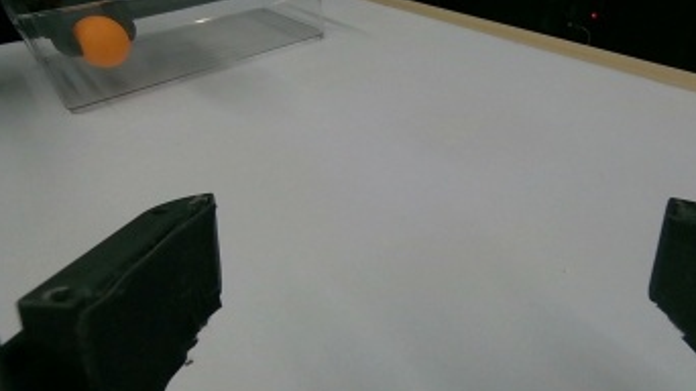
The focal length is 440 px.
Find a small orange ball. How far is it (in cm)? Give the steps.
Position in the image: (100, 35)
Edge pixels: (101, 17), (101, 66)
Apparent size = 66 − 17 = 49 px
True size ≈ 3.9 cm
Distance = focal length × true size / apparent size = 440 × 3.9 / 49 = 35.0 cm
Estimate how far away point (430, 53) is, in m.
0.44
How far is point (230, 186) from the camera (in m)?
0.27
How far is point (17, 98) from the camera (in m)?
0.39
